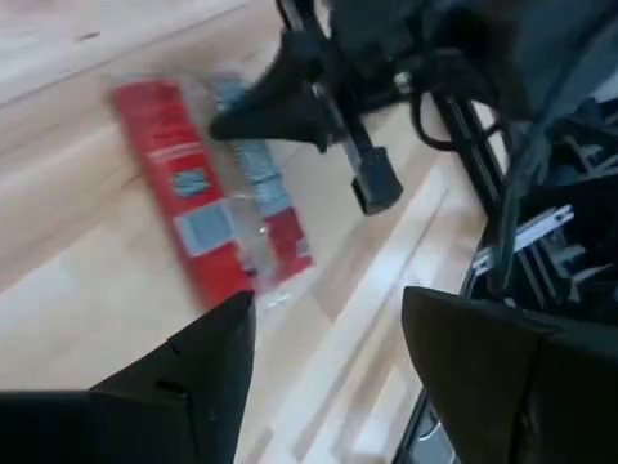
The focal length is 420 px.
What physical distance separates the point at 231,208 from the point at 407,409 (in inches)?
11.03

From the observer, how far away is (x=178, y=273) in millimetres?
266

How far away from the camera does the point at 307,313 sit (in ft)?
1.133

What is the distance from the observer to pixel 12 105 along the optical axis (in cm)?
21.3

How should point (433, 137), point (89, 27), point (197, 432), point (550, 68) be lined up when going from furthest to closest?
point (433, 137)
point (89, 27)
point (550, 68)
point (197, 432)

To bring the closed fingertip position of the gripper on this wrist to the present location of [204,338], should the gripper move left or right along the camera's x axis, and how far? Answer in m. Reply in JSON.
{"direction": "left", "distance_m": 0.024}

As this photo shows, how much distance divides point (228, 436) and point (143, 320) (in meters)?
0.183

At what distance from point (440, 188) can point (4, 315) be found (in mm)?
521

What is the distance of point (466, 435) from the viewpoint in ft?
0.244

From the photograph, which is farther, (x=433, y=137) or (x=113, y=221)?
(x=433, y=137)

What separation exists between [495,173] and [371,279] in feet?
1.236

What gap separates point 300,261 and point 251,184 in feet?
0.247

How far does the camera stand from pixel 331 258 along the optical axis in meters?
0.384

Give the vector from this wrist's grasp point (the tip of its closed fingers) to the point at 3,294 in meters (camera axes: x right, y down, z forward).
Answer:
(-0.154, 0.010, 0.084)

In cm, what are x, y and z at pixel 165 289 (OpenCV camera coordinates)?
(-9.1, 3.6, 25.8)

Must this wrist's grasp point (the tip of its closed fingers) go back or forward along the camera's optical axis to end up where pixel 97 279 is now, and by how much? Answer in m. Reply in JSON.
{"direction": "forward", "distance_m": 0.119}

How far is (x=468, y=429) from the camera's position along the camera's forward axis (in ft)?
0.242

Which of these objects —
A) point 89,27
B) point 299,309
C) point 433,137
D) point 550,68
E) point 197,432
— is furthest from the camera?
point 433,137

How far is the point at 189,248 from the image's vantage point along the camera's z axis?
0.905 feet

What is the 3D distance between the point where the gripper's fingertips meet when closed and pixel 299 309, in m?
0.235

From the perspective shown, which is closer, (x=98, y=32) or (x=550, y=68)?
(x=550, y=68)

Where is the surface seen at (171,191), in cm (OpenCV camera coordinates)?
(-9.2, -2.7, 27.5)

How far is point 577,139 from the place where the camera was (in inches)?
21.62

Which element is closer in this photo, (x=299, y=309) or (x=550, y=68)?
(x=550, y=68)

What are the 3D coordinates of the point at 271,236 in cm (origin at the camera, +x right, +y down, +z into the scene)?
(-3.0, 0.4, 32.7)

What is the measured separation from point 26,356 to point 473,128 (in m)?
0.633

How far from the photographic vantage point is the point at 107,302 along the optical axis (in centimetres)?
22.9
